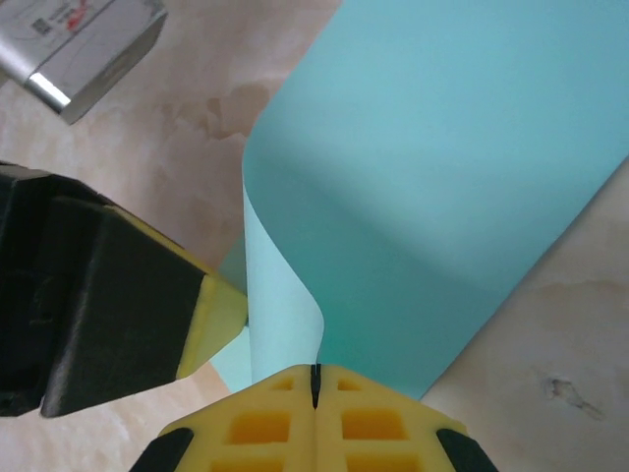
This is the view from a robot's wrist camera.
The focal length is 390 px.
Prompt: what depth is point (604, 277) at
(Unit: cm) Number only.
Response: 9.8

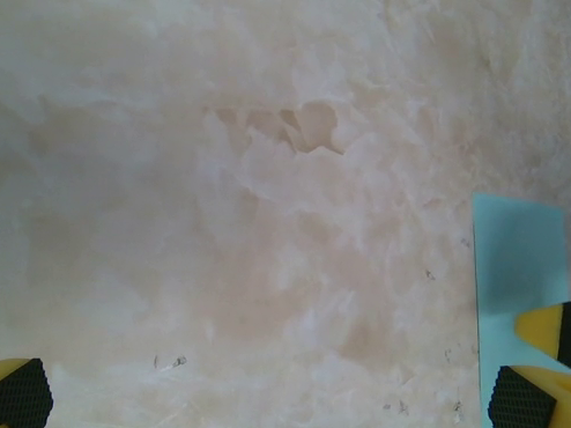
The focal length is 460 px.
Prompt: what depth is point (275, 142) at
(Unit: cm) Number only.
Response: 21.3

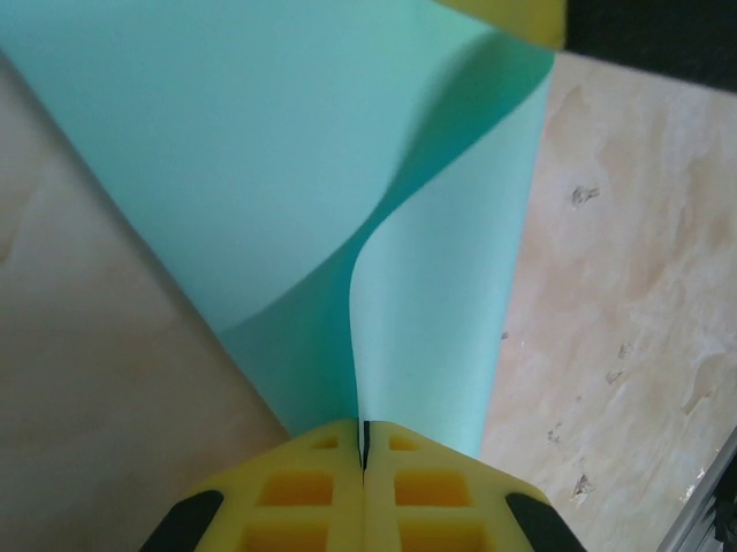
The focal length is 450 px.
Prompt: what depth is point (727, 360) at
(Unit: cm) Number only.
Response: 24.7

